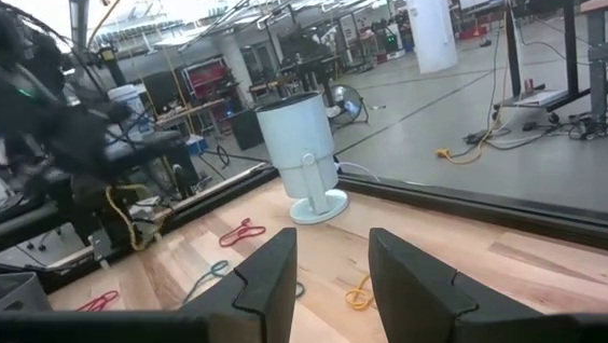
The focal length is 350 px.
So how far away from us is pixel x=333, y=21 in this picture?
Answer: approx. 4520 mm
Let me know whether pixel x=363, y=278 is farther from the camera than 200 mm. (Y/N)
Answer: Y
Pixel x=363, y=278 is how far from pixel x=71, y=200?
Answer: approx. 1021 mm
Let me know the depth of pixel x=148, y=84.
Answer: approx. 4237 mm
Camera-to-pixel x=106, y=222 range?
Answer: approx. 679 mm
